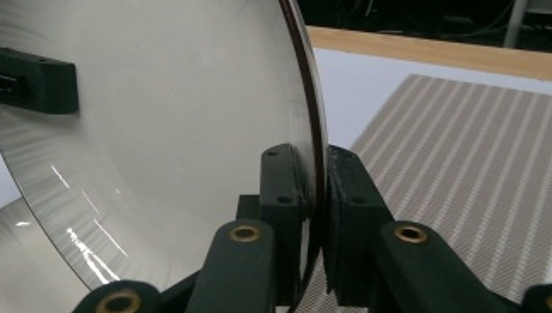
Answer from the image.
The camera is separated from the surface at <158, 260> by 16.9 cm.
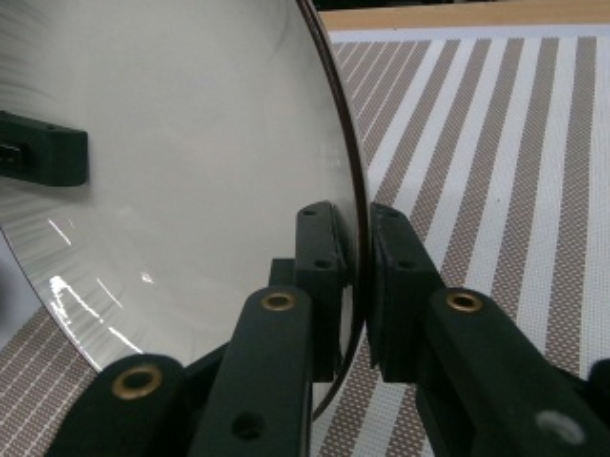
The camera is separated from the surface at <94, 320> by 18.0 cm.
